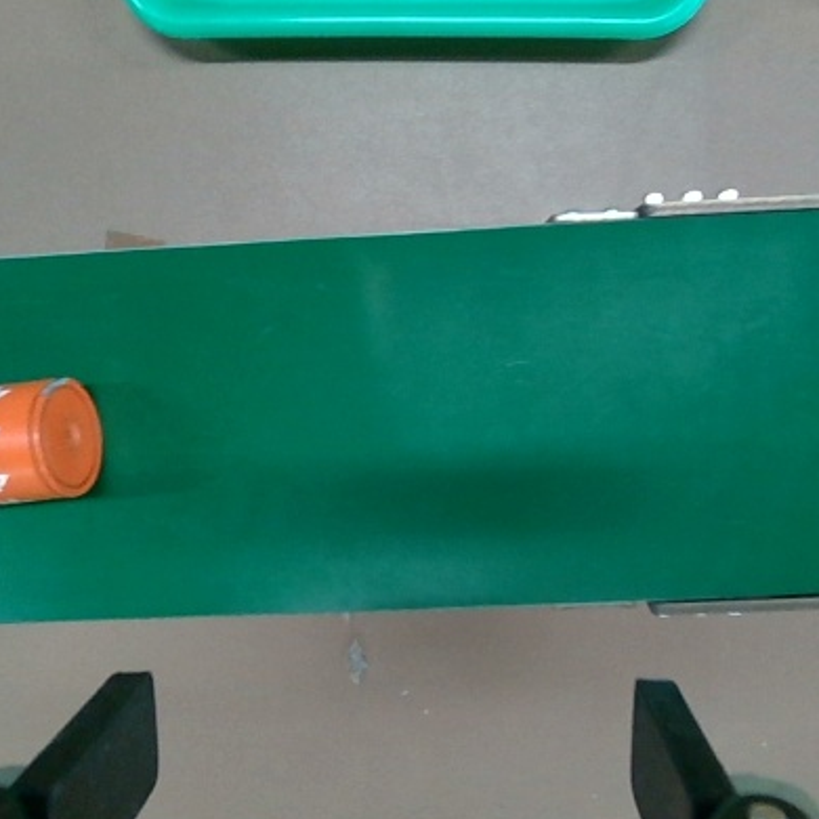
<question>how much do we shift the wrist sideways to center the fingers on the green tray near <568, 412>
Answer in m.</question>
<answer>right: 0.056 meters</answer>
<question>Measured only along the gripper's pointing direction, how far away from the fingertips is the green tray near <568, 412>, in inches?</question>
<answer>~6.1 inches</answer>
